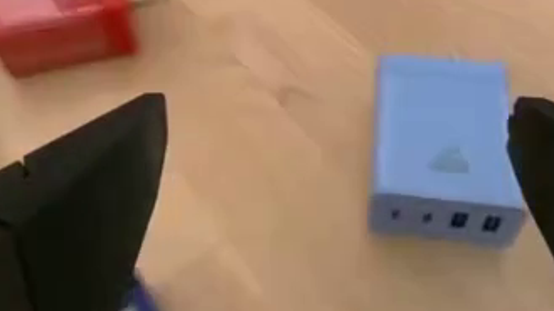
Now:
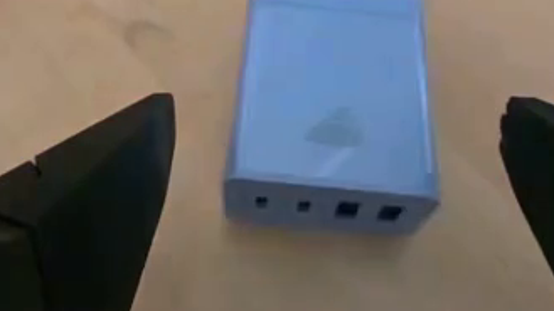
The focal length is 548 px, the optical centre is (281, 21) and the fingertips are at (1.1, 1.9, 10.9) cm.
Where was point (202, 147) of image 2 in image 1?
[348, 179]
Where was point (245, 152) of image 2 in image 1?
[383, 177]
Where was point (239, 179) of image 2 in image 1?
[379, 194]
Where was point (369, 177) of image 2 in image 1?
[475, 194]
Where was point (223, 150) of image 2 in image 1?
[364, 177]
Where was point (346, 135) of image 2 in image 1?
[458, 165]
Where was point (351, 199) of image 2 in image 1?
[461, 210]
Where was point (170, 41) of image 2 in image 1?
[315, 103]
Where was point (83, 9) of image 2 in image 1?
[248, 80]
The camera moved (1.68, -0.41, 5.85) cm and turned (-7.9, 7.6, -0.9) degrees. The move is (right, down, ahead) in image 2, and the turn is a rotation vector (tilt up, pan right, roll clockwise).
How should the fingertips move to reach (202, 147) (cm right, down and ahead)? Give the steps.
In image 1: (348, 179)
Lens distortion: small
Corrected for the turn = (348, 179) rotated by (7.9, -7.6, 0.9) degrees = (272, 99)
Shift in x = 272 - 202 = 70 px
Pixels from centre = 272 - 281 = -9 px
Depth = (focal length · move right - pixels from centre · move ahead) / shift = (548 · 1.68 - (-9) · 5.85) / 70 = (920.64 - (-52.65)) / 70 = 973.29 / 70 = 13.9 cm
Right of the camera = (x - centre x) · depth / focal length = (202 - 281) · 13.9 / 548 = -2.0 cm
Down from the camera = (y - centre y) · depth / focal length = (147 - 21) · 13.9 / 548 = 3.2 cm
Offset = (right, down, depth) - fingertips = (-2.0, 3.2, 13.9) - (1.1, 1.9, 10.9) = (-3.1, 1.3, 3.0) cm
Between the fingers? no
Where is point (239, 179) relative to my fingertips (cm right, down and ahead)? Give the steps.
In image 1: (379, 194)
Lens distortion: small
Corrected for the turn = (379, 194) rotated by (7.9, -7.6, 0.9) degrees = (301, 113)
Shift in y = 113 - 179 = -66 px
Pixels from centre = 113 - 21 = 92 px
Depth = (focal length · move down - pixels from centre · move ahead) / shift = (548 · (-0.41) - 92 · 5.85) / (-66) = (-224.68 - 538.2) / (-66) = -762.88 / (-66) = 11.6 cm
Right of the camera = (x - centre x) · depth / focal length = (239 - 281) · 11.6 / 548 = -0.9 cm
Down from the camera = (y - centre y) · depth / focal length = (179 - 21) · 11.6 / 548 = 3.3 cm
Offset = (right, down, depth) - fingertips = (-0.9, 3.3, 11.6) - (1.1, 1.9, 10.9) = (-2.0, 1.4, 0.7) cm
Between the fingers? maybe
